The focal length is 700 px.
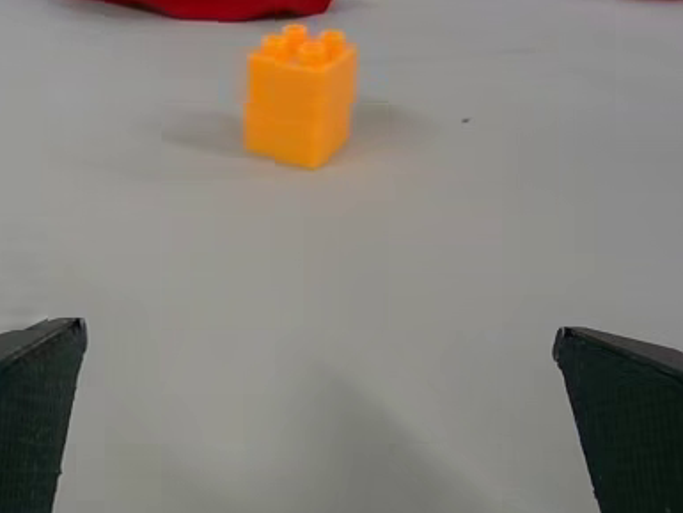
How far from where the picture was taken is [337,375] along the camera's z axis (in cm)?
16.1

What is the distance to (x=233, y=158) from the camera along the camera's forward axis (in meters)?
0.252

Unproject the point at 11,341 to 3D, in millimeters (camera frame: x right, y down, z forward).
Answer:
(-40, 10, 80)

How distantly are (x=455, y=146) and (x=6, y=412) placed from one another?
22.8cm

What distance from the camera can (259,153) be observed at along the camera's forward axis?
258 millimetres

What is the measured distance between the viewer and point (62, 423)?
0.286ft

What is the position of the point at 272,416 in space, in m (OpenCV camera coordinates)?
(-0.015, 0.034, 0.148)

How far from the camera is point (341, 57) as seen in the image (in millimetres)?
259

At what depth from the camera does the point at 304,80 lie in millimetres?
247

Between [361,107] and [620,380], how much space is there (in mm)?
227

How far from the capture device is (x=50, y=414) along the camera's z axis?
82mm

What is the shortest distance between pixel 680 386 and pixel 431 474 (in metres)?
0.068

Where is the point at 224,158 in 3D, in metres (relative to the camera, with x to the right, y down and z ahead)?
(-0.042, -0.035, 0.252)

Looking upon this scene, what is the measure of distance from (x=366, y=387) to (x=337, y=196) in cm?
9.1

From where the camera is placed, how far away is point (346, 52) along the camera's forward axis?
26.4cm

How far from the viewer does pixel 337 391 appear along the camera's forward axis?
0.156 meters
